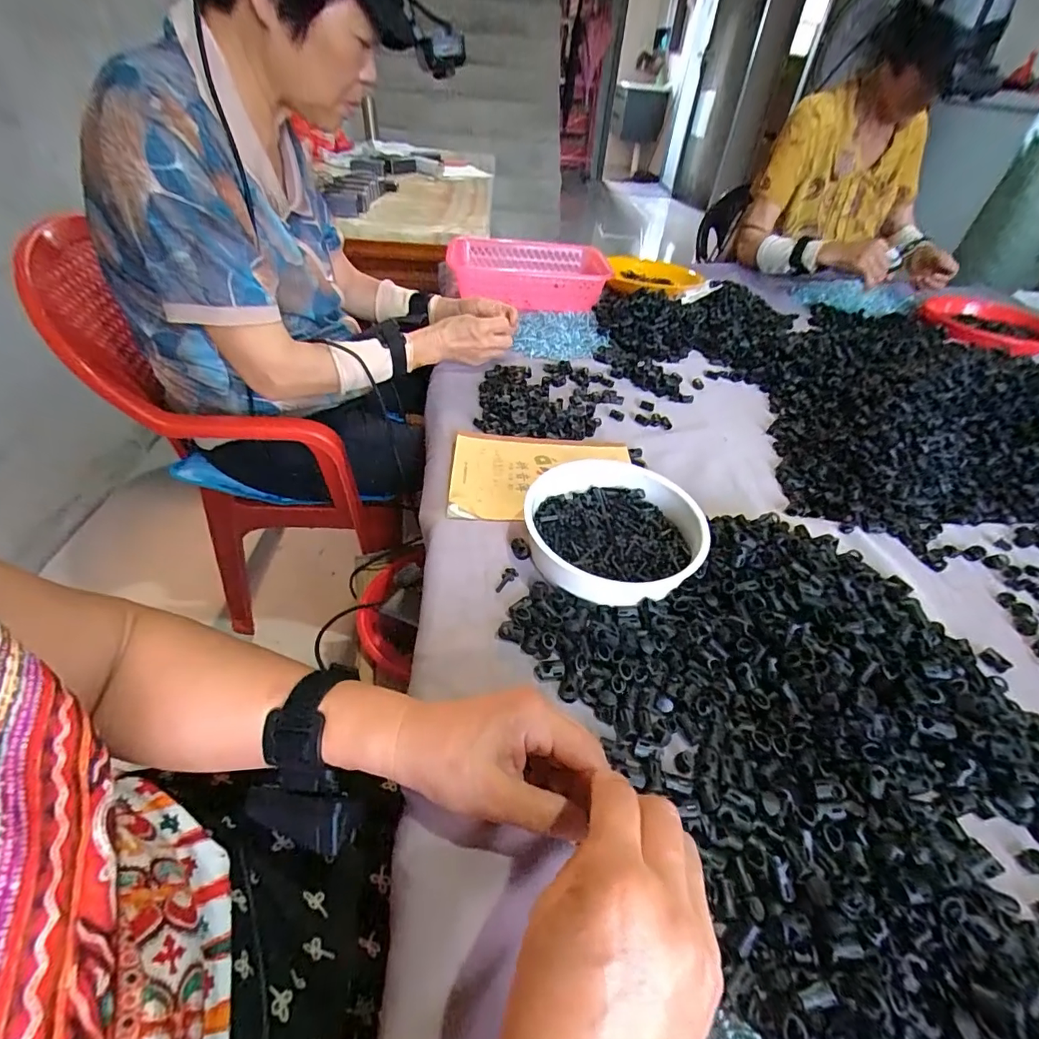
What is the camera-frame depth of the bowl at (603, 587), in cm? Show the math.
Opposite edges: (527, 530), (710, 530)
True size across the view ≈ 17.0 cm
Apparent size = 710 − 527 = 183 px
Focal length ≈ 490 px
Depth = focal length × true size / apparent size = 490 × 17.0 / 183 = 45.5 cm
